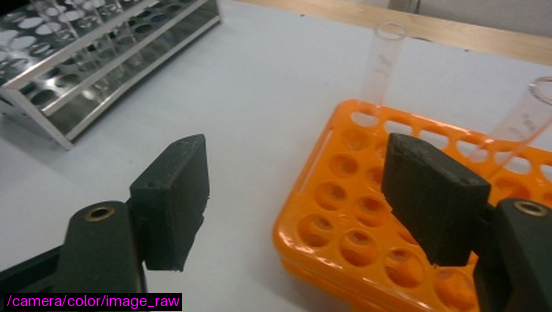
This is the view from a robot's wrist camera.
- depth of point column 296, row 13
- 38.0 centimeters
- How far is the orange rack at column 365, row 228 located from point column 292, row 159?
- 10.1 centimeters
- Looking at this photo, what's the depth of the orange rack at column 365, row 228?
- 14.5 centimeters
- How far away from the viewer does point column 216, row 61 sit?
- 32.2 centimeters
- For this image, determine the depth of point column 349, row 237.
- 14.5 centimeters
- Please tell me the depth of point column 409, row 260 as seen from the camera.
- 13.6 centimeters
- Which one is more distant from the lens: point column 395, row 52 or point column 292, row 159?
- Point column 292, row 159
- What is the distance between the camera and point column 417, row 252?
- 13.6 centimeters
